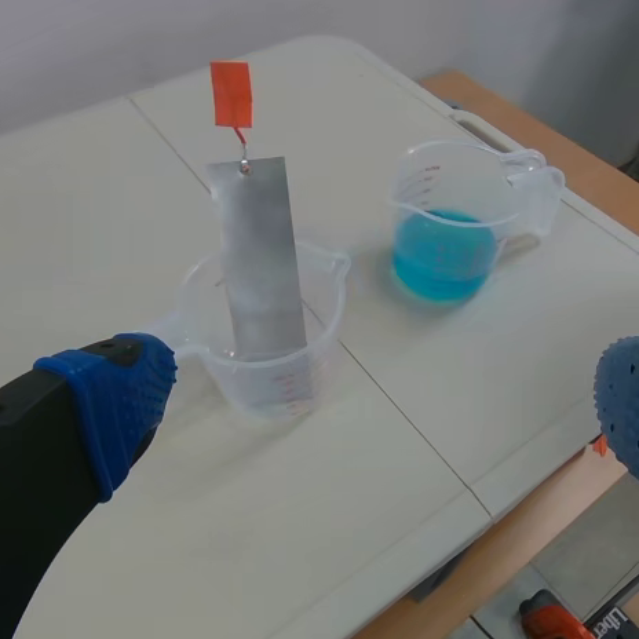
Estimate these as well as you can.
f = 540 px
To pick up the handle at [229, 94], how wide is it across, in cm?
2.1 cm
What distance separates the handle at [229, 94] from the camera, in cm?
28.8 cm
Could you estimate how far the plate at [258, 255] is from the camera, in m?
0.319 m
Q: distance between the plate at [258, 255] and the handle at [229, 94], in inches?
3.5 in
